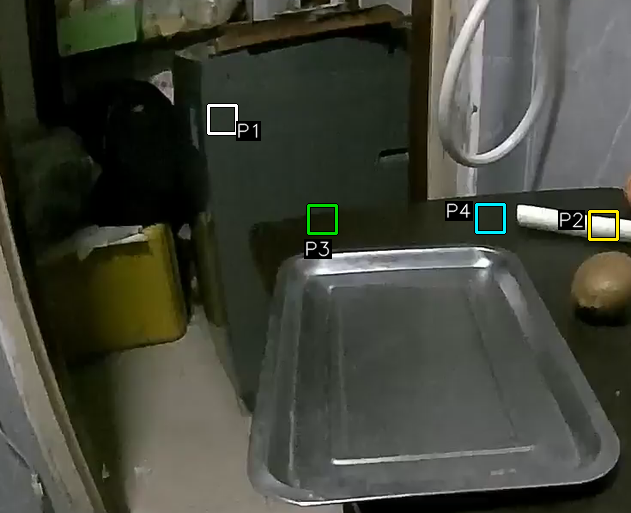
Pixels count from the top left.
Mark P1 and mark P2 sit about 33.1 inches from each other.
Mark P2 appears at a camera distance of 23.3 inches.
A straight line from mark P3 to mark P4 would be 7.0 inches long.
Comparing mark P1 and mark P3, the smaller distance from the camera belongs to mark P3.
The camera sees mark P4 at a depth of 26.1 inches.
